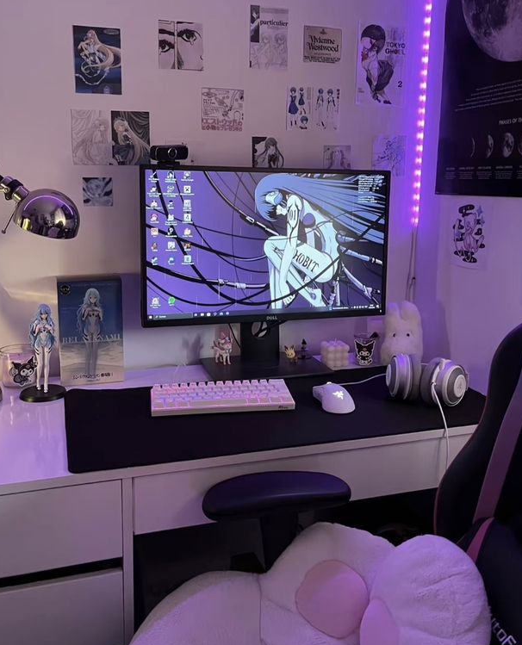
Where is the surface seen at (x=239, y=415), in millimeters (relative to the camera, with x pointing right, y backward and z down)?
(-47, -1311, 199)

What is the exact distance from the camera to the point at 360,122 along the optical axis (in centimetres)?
170

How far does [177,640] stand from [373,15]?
1.58 m

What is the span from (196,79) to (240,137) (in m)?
0.18

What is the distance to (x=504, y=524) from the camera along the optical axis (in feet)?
2.95

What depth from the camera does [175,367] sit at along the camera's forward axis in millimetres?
1665

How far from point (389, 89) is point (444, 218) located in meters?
0.40

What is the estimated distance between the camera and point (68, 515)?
107 centimetres

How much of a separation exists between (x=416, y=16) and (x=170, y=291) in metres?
1.05

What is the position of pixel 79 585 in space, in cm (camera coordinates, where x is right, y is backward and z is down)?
(-32, -110, 47)

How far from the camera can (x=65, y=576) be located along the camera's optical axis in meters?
1.12

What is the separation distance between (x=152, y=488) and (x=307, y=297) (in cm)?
69

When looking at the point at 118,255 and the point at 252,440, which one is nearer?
the point at 252,440

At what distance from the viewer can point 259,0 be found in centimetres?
156

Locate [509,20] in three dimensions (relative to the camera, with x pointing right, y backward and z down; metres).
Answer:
(0.58, -1.39, -0.70)

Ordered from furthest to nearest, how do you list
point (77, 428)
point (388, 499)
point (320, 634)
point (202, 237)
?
1. point (388, 499)
2. point (202, 237)
3. point (77, 428)
4. point (320, 634)

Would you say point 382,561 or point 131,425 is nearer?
point 382,561

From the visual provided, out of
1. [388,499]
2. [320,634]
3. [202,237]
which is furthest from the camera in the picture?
[388,499]

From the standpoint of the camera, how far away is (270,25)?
62.0 inches

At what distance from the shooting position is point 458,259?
167 cm

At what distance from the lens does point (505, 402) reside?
35.3 inches

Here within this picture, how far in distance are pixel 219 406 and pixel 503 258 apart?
79 cm

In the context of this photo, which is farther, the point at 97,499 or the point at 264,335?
the point at 264,335
